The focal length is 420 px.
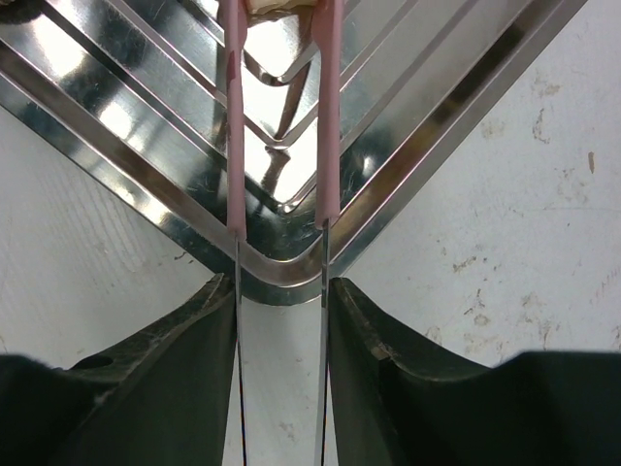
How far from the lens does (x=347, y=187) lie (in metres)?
0.223

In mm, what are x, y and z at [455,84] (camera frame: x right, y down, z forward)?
(76, -77, 223)

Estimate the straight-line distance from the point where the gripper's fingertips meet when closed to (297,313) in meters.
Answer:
0.086

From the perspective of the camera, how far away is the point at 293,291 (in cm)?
21.9

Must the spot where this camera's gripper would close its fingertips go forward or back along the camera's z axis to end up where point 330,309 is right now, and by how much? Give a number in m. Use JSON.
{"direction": "back", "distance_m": 0.019}

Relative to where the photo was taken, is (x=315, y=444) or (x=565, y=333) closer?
(x=315, y=444)

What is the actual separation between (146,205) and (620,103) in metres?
0.268

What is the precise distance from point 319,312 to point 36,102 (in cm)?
17.0

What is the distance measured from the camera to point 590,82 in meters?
0.242

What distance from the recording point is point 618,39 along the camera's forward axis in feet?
0.788

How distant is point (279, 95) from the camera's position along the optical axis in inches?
8.11

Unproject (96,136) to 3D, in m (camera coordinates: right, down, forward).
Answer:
(-0.099, -0.045, 0.189)

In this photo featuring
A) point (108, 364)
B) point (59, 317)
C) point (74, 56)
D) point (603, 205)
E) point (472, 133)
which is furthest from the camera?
point (603, 205)

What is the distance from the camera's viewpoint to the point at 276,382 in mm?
237

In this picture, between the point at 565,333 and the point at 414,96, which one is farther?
the point at 565,333

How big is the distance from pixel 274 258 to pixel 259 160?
51 mm

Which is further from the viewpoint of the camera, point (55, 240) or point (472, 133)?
point (472, 133)

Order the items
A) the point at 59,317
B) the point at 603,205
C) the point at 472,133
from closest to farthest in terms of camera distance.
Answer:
1. the point at 59,317
2. the point at 472,133
3. the point at 603,205

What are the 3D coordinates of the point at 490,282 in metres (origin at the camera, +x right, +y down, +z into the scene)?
(0.106, 0.030, 0.254)

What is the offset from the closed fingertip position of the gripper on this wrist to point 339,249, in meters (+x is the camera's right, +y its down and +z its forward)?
(0.025, -0.010, 0.074)

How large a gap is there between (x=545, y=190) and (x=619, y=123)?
58 millimetres

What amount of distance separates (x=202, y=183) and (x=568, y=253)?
0.723 ft

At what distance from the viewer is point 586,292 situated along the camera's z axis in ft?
0.889

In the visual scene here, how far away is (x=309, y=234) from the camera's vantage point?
0.223 metres

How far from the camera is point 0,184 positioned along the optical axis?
0.611 ft

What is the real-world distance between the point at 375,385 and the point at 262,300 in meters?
0.153

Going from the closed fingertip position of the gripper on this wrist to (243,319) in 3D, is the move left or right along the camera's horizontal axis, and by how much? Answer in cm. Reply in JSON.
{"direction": "left", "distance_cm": 2.6}
